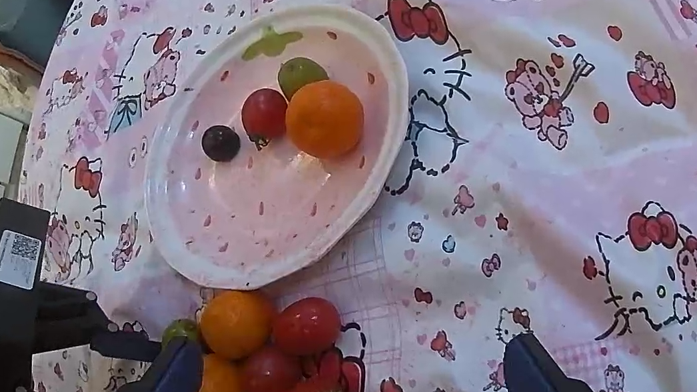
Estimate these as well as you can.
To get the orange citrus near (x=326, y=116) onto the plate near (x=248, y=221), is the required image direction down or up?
down
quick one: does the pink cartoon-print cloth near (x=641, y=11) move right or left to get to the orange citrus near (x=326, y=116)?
left
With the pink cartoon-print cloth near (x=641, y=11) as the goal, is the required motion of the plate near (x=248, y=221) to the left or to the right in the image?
right
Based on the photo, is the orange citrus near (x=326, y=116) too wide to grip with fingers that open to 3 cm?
yes
